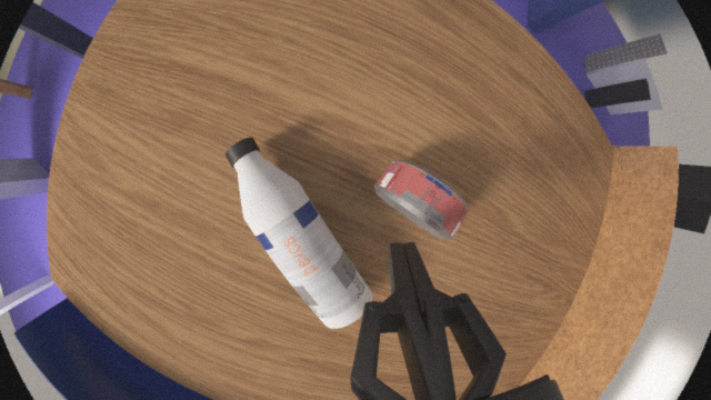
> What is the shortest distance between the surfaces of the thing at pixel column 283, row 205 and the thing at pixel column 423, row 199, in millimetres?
53
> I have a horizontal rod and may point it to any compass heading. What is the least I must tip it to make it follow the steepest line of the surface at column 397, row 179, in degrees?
61
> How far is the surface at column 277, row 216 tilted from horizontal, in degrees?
7
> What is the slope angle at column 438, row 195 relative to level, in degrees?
13
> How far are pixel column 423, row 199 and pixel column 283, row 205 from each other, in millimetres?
106
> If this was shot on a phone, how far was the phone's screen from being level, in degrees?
11
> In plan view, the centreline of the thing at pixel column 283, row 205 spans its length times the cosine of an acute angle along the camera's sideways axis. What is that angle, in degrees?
59
